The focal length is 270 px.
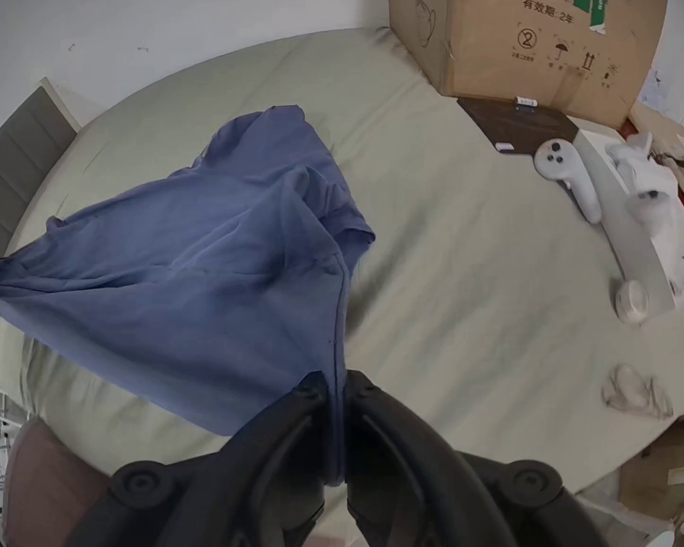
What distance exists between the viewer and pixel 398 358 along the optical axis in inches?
8.48

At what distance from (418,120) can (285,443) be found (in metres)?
0.428

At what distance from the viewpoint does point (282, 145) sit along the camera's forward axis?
31.1cm

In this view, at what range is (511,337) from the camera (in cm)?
21.1

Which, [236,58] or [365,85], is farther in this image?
[236,58]

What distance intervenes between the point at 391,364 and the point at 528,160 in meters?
0.344

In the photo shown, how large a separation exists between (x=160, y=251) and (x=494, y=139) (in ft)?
1.578

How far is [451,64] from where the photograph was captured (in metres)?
0.345

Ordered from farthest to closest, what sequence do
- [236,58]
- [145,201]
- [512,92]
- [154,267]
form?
1. [236,58]
2. [512,92]
3. [145,201]
4. [154,267]

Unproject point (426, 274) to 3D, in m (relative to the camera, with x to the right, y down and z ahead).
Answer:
(0.080, 0.002, 0.246)

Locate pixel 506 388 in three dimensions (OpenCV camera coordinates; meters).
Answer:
(0.143, 0.101, 0.192)

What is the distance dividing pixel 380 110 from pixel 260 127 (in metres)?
0.192

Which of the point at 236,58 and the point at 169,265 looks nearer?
the point at 169,265

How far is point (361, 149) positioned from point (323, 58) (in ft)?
1.371

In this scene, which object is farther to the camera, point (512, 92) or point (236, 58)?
point (236, 58)

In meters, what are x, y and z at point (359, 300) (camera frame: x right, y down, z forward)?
(0.016, 0.024, 0.242)

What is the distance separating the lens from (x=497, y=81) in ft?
1.154

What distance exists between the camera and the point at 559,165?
26.6cm

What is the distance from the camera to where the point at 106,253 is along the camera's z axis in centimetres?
28.0

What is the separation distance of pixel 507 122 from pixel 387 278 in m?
0.364

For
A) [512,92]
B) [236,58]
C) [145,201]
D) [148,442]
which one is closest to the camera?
[148,442]

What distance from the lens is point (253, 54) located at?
619mm

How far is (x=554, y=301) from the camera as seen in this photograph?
219 millimetres
